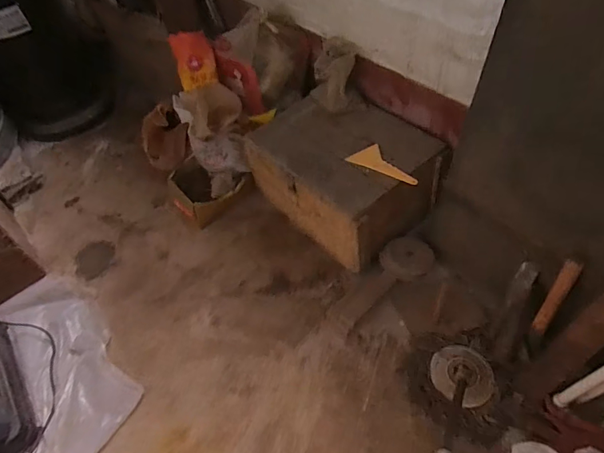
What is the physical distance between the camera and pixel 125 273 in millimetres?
1430

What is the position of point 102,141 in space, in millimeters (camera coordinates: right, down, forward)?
(-838, -357, 1753)

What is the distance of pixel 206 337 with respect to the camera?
48.70 inches

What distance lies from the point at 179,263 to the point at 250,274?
267 millimetres

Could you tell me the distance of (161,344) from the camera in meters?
1.249

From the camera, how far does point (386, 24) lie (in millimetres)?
1175

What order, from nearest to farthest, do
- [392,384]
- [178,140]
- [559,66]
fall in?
1. [559,66]
2. [392,384]
3. [178,140]

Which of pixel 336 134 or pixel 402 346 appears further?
pixel 336 134

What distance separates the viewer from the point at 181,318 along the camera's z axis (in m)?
1.291

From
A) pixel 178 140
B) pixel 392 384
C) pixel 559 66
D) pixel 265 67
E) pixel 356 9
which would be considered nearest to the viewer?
pixel 559 66

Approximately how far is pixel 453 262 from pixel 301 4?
38.14 inches

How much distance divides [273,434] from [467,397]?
1.622 ft

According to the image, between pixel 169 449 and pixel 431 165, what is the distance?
1039 millimetres

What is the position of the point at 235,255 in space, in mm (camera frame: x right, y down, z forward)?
(-226, 98, 1415)

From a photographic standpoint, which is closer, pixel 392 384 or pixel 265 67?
pixel 392 384

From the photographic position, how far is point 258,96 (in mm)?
1469

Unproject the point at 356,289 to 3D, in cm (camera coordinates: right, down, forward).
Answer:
(16.5, 19.0, 126.2)

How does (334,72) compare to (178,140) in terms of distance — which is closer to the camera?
(334,72)

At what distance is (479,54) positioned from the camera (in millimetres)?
1006

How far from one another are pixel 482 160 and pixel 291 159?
1.770ft

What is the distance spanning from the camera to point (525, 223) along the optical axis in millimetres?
1013

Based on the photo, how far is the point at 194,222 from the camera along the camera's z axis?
1.497 m

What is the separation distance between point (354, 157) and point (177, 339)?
75.2cm
